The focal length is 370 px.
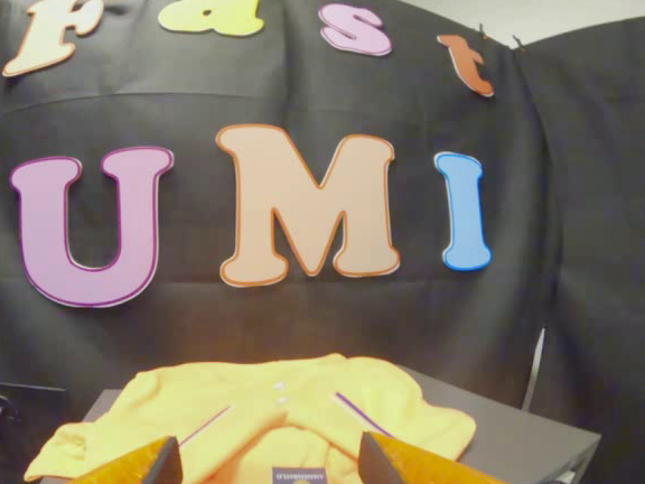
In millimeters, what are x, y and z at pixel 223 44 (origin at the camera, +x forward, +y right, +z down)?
(623, -178, -468)

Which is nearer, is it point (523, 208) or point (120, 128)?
point (120, 128)

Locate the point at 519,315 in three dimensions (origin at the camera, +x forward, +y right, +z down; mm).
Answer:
(784, 483, 183)

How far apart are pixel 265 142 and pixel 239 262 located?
243 mm

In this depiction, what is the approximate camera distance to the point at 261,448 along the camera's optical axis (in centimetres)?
16.2

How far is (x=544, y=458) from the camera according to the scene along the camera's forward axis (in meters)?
0.158

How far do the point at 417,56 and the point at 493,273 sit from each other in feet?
2.018

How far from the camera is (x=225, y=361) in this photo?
0.567 metres

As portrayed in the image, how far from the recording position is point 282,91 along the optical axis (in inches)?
25.46

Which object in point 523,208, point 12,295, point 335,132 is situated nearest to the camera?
point 12,295

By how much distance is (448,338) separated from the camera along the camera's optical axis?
27.99 inches

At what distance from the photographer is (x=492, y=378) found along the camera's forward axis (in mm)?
755

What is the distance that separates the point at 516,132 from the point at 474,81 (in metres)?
0.191

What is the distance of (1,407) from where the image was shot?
24.7 centimetres

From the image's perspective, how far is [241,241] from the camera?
0.587 m

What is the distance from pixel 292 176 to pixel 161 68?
1.158ft

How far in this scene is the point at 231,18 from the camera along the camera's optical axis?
2.106 ft

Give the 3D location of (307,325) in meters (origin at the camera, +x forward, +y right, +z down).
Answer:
(0.616, -0.024, 0.164)

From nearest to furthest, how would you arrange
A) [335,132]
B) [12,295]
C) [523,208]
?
[12,295] → [335,132] → [523,208]

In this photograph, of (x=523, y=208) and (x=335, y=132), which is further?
(x=523, y=208)

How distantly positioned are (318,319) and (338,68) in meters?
0.580

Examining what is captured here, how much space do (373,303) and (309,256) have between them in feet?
0.516
